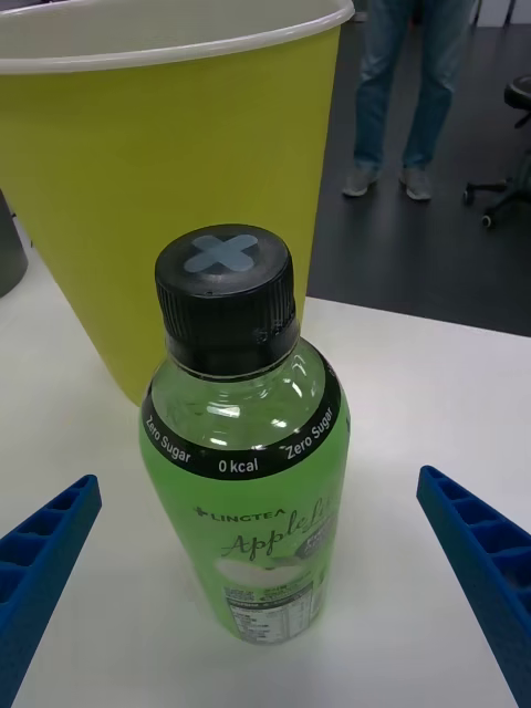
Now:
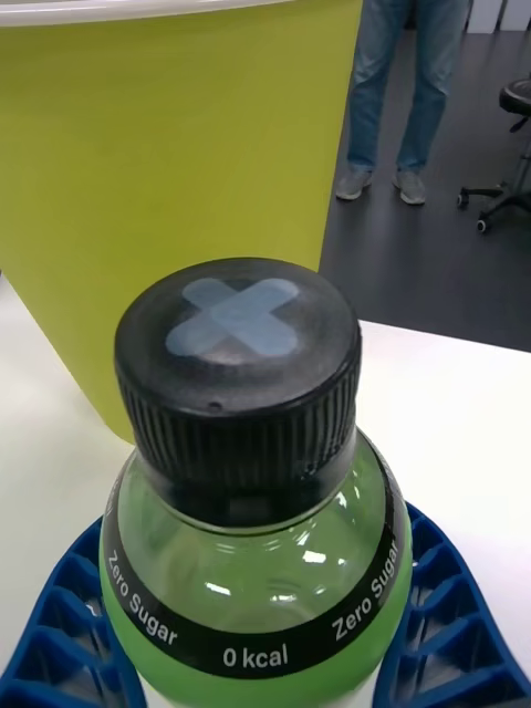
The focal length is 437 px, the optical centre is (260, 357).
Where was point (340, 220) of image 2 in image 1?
[346, 217]
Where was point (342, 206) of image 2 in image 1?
[348, 202]
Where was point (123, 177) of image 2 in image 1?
[146, 180]
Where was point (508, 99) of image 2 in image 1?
[513, 94]
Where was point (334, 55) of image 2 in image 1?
[316, 80]
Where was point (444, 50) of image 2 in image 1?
[449, 47]
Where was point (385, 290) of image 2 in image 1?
[390, 285]
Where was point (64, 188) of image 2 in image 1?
[100, 189]
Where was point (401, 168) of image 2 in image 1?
[406, 165]
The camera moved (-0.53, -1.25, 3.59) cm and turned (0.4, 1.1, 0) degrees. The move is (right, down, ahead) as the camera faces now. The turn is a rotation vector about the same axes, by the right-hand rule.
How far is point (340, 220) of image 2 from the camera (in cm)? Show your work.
In image 1: (346, 217)
Lens distortion: small
Corrected for the turn = (346, 217) rotated by (-0.4, -1.1, 0) degrees = (337, 221)
Parallax in x = 337 - 340 = -3 px, too small to triangulate
Depth ≈ 195.6 cm
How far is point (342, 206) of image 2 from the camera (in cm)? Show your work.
In image 1: (348, 202)
Lens distortion: small
Corrected for the turn = (348, 202) rotated by (-0.4, -1.1, 0) degrees = (339, 206)
Parallax in x = 339 - 342 = -3 px, too small to triangulate
Depth ≈ 204.7 cm
